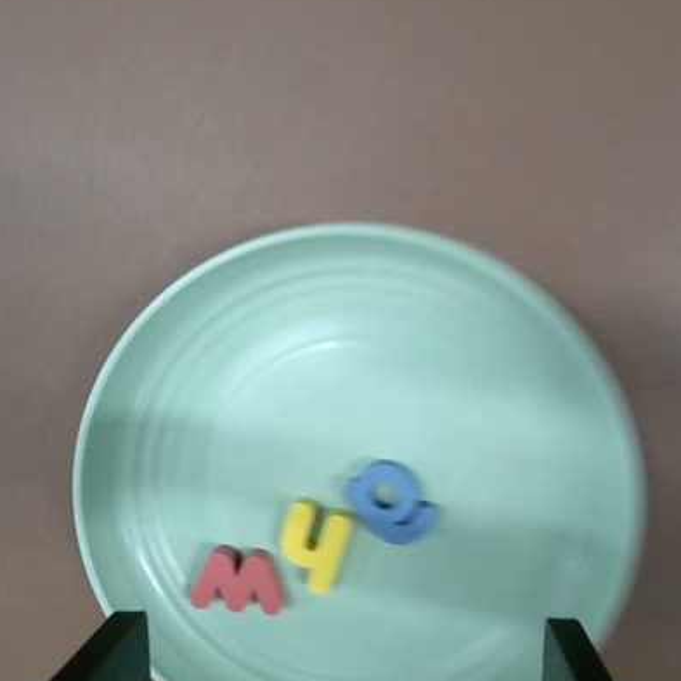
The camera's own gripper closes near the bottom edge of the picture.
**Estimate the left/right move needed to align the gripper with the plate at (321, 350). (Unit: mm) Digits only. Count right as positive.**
-15

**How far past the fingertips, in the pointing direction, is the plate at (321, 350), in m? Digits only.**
0.090

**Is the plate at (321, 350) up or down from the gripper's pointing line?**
up

